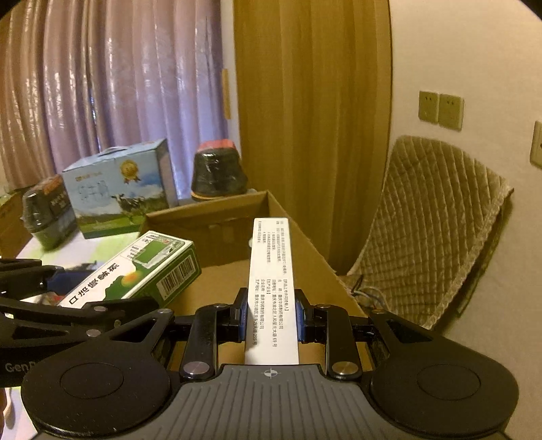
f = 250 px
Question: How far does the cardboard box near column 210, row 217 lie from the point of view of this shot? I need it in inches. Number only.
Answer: 16.1

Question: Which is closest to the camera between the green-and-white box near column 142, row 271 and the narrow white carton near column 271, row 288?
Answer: narrow white carton

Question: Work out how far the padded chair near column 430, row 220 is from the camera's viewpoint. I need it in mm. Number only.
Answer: 556

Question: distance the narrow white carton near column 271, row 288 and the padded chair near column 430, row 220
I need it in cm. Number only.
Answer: 59.6

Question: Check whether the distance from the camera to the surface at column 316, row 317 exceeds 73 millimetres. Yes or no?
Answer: Yes.

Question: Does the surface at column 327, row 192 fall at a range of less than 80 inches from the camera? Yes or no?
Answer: Yes.

